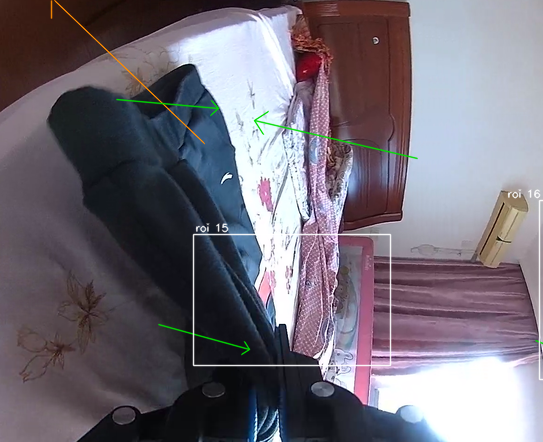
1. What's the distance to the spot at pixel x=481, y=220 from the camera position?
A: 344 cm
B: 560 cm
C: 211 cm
C
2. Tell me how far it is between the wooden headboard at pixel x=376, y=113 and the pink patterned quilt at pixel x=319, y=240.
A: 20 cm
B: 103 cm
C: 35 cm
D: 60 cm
B
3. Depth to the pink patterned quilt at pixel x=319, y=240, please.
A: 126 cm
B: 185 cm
A
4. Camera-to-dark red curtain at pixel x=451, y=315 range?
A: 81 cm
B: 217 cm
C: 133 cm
B
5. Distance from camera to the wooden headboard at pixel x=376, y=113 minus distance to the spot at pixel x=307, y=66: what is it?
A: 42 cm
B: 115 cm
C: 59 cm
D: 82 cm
C
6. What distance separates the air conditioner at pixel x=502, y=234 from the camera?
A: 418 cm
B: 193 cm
B
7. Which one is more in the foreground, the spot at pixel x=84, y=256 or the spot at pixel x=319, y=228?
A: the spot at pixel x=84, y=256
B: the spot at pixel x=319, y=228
A
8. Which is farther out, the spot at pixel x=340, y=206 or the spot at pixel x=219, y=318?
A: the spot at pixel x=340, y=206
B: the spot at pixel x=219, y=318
A
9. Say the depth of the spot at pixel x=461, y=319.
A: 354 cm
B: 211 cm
B
